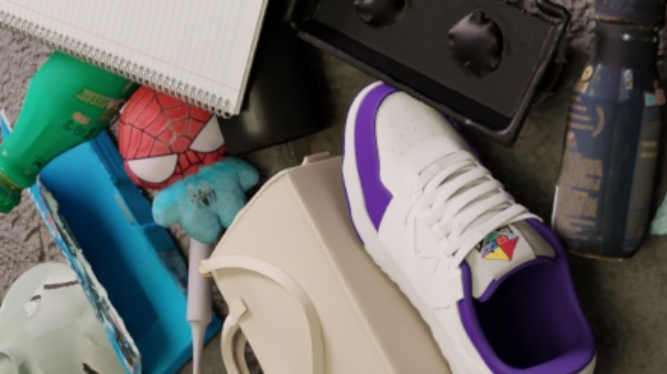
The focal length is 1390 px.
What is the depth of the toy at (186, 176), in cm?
103.8
